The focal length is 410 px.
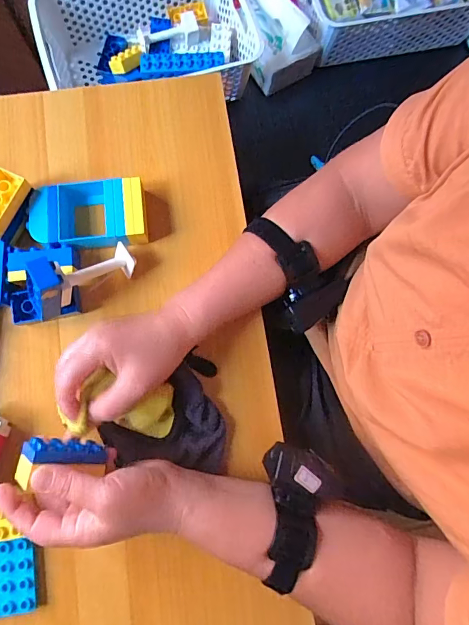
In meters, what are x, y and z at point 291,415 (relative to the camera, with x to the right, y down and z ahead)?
(0.059, 0.109, 0.462)

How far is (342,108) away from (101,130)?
18.64 inches

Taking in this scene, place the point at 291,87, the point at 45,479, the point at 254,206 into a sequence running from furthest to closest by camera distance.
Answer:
the point at 291,87, the point at 254,206, the point at 45,479

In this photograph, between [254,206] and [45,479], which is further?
[254,206]

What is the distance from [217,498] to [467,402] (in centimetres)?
20.8

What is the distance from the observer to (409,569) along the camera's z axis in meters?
0.361

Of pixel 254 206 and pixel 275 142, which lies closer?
pixel 254 206

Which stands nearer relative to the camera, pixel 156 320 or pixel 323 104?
pixel 156 320

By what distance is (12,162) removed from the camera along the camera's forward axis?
0.440 meters

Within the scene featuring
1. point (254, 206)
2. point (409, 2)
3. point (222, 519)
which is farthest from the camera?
point (409, 2)

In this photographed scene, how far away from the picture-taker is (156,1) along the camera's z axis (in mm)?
626

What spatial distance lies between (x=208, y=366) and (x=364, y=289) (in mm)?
172

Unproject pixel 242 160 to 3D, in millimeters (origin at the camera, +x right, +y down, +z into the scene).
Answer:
(13, -271, 702)

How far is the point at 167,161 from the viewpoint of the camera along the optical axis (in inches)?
17.93

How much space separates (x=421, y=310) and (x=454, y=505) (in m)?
0.123

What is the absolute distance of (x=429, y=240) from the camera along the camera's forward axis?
0.891 ft

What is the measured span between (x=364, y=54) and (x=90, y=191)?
21.95 inches

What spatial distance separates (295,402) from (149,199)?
0.912ft

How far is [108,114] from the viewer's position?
45.1 centimetres

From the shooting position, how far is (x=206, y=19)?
66.5 cm

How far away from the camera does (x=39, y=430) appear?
40.5 cm

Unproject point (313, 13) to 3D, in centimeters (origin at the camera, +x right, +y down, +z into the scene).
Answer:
(12.2, -47.0, 60.6)

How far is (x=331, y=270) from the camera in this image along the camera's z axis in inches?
16.58
